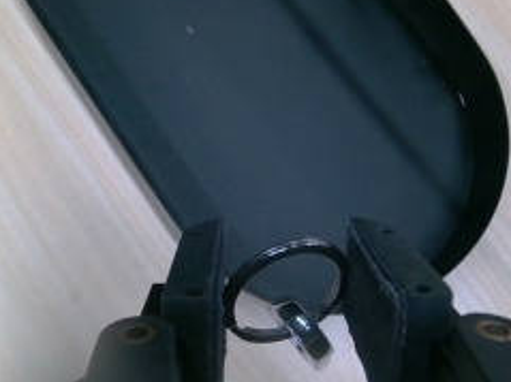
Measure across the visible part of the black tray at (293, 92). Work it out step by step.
Actual span ≈ 18.2 cm
Opposite edges: (112, 123), (505, 123)
Span in the image = 505 − 112 = 393 px
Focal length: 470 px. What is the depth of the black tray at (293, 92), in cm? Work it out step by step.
Distance from the camera = focal length × actual span / span in the image = 470 × 18.2 / 393 = 21.8 cm
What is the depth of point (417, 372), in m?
0.078
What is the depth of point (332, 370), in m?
0.218
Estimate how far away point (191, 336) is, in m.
0.077
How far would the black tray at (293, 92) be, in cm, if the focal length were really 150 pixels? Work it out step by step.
Distance from the camera = focal length × actual span / span in the image = 150 × 18.2 / 393 = 6.9 cm
